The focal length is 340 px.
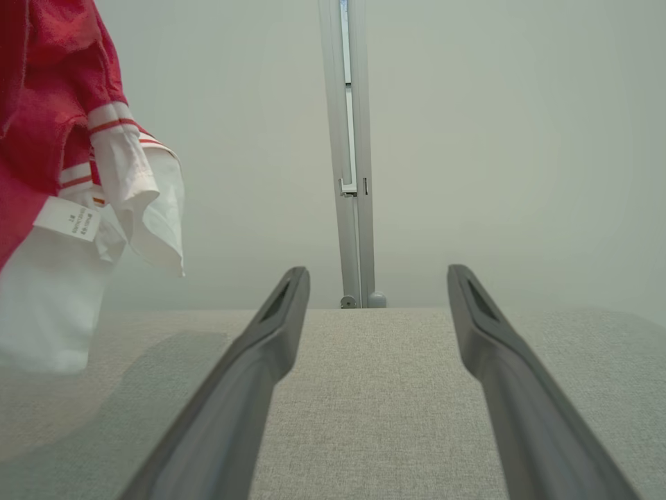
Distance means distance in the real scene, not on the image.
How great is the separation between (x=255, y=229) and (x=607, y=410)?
2.183 ft

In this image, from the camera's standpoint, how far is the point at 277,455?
264mm

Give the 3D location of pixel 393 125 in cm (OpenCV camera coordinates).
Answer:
(11.7, -24.1, 65.3)

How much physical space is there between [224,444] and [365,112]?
2.197 ft

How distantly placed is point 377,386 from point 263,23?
2.117 feet

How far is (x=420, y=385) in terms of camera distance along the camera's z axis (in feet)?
1.043

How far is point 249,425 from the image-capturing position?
69 millimetres

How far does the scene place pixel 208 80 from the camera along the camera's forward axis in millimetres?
677

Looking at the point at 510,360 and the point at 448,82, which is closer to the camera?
the point at 510,360

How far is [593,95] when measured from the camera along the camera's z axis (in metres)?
0.570

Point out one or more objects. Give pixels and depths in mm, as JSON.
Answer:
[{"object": "wall", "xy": [546, 139], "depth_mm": 609}]

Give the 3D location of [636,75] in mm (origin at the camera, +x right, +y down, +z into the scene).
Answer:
(543, -314, 546)

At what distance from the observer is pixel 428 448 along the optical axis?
0.255 m

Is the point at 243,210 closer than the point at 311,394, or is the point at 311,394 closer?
the point at 311,394

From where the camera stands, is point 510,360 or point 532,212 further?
point 532,212

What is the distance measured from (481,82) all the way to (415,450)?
0.612m

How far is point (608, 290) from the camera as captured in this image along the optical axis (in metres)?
0.678

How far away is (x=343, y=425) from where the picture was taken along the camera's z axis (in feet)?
0.927
